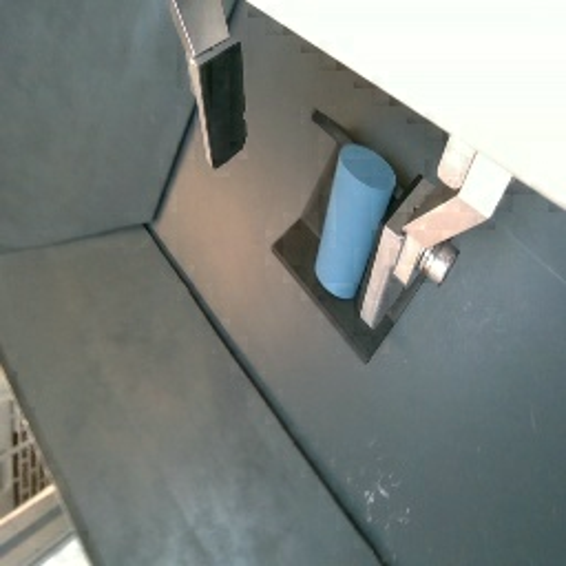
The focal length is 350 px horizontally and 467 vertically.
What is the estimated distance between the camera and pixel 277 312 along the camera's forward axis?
0.38 meters

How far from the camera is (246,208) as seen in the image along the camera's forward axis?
0.39 metres

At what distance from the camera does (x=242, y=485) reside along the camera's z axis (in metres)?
0.36

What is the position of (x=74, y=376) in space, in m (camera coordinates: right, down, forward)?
(-0.234, 0.082, 0.395)

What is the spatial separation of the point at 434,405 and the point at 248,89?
30.1 cm

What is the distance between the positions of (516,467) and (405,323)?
12.1cm

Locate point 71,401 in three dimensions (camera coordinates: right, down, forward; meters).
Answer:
(-0.231, 0.100, 0.386)

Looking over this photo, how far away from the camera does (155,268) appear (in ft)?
1.46

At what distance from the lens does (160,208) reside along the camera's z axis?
456mm

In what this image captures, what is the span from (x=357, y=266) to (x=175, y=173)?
0.26 metres

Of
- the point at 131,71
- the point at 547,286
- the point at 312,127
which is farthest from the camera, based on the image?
the point at 131,71

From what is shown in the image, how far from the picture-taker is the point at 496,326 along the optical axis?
27.7 cm

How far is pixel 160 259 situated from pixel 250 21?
240mm

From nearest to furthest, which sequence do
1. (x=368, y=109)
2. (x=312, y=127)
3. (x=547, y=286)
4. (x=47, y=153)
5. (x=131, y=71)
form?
(x=547, y=286), (x=368, y=109), (x=312, y=127), (x=131, y=71), (x=47, y=153)

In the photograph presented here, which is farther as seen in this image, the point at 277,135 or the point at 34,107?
the point at 34,107

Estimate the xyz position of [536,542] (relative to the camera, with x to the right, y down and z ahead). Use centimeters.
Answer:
(21.0, 15.8, 27.8)

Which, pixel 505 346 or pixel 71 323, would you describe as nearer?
pixel 505 346

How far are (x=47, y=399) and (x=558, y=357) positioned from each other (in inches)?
19.40

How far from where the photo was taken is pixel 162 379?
0.40 metres

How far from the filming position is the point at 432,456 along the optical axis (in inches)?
12.28

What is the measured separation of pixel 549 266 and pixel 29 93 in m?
0.52

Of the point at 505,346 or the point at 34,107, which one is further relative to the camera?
the point at 34,107

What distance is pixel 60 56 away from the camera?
1.203 ft
